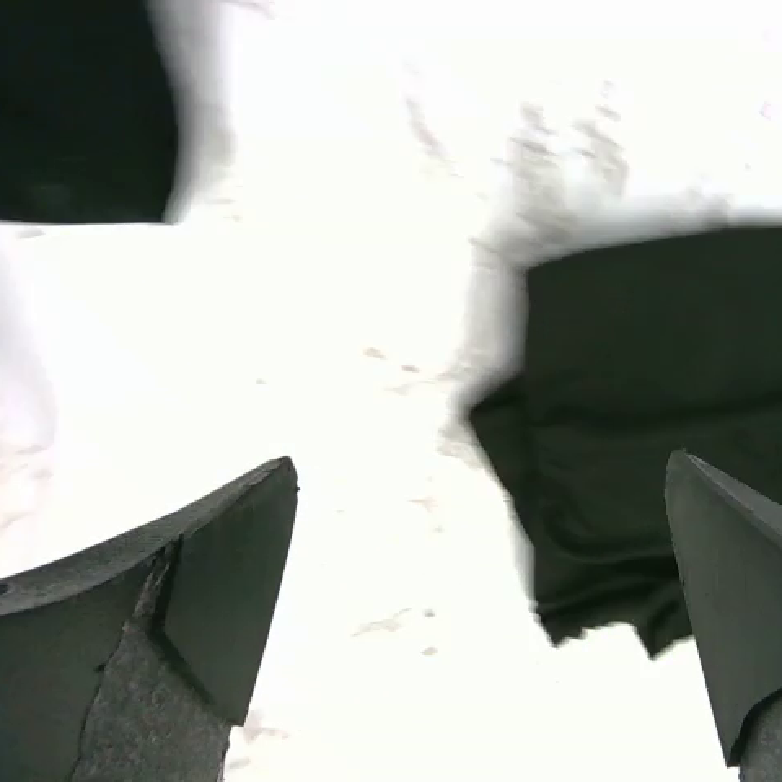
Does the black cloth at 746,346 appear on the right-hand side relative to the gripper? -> yes
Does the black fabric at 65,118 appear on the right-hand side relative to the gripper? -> no
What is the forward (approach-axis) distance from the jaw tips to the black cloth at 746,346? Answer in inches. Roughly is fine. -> about 7in
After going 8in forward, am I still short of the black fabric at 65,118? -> no
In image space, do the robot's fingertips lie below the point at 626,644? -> no
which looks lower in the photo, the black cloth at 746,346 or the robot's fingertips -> the robot's fingertips
